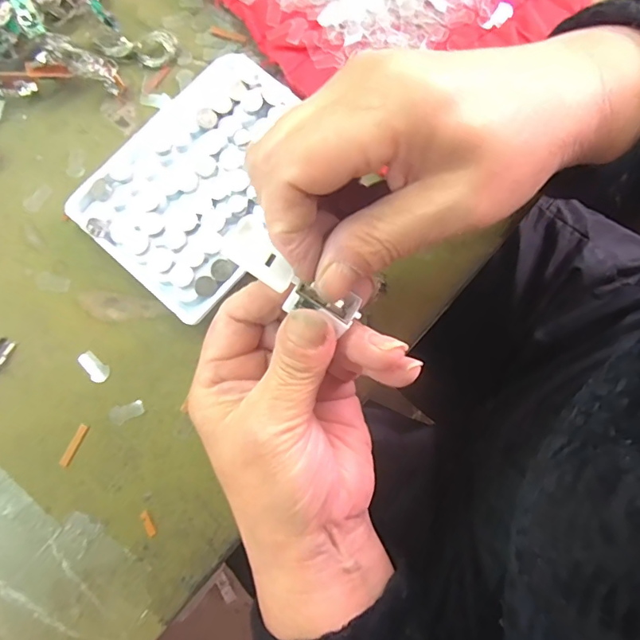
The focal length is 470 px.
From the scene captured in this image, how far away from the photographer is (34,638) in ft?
0.712

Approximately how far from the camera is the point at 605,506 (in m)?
0.157

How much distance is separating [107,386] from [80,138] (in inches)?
5.54

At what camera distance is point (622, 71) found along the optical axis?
0.161 metres

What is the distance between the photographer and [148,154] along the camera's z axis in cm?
25.4

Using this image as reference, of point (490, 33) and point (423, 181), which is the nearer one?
point (423, 181)

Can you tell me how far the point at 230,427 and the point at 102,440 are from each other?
0.092 m

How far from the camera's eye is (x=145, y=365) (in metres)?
0.246

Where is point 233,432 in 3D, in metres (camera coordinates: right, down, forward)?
(-0.034, 0.044, 0.184)

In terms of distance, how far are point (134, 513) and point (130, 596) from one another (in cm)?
3.7

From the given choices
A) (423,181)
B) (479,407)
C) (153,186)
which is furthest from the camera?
(479,407)

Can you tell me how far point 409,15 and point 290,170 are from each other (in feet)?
0.641

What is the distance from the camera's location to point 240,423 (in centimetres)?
18.3

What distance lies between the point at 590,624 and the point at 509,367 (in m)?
0.250

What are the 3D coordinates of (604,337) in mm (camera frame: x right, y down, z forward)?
(213, 13, 354)

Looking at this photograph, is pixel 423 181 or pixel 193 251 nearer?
pixel 423 181

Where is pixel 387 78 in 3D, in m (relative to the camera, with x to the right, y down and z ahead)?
(0.019, -0.068, 0.134)

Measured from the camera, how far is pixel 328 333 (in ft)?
0.562

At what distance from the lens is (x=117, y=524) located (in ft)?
0.756

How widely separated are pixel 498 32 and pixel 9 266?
0.308 m

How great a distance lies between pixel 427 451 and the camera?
36.8 cm

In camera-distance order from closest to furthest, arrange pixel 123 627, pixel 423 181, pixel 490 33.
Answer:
pixel 423 181
pixel 123 627
pixel 490 33

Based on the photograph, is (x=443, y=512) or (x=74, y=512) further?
(x=443, y=512)
